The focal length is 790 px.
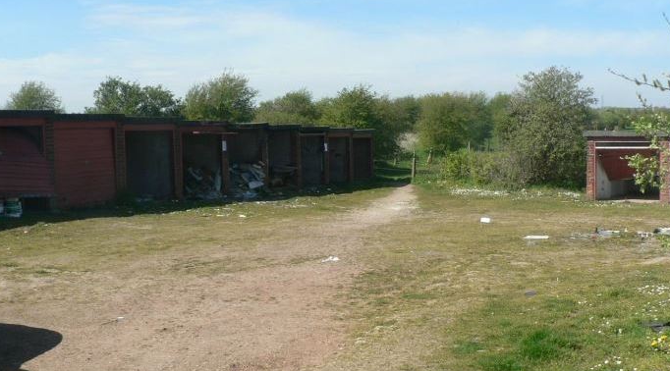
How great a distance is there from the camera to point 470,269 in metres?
14.2

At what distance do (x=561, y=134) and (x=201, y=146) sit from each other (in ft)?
49.5

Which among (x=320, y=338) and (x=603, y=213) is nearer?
(x=320, y=338)

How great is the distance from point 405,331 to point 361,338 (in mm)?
593

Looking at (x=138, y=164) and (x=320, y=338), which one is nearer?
(x=320, y=338)

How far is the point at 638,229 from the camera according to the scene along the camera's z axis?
2055cm

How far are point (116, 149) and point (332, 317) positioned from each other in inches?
691

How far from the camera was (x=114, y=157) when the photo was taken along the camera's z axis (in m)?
26.1

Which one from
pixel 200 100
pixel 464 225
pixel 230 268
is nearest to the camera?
pixel 230 268

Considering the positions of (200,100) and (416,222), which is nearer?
(416,222)

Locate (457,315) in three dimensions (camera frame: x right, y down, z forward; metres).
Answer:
(1.59, 1.69, 10.22)

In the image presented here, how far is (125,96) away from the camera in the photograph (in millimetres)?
59889

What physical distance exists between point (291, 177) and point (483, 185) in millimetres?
8768

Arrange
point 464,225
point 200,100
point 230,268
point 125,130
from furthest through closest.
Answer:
point 200,100 → point 125,130 → point 464,225 → point 230,268

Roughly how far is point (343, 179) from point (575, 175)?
39.1ft

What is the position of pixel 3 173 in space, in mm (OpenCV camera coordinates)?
(-9219, -341, 21874)

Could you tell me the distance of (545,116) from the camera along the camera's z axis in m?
33.5

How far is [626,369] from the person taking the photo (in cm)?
709

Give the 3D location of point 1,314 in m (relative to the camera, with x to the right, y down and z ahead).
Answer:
(-4.35, 1.69, 10.26)

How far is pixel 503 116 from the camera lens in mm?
44298

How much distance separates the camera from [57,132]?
77.7ft

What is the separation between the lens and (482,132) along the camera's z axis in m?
75.2

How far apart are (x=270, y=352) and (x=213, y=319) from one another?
6.00 ft
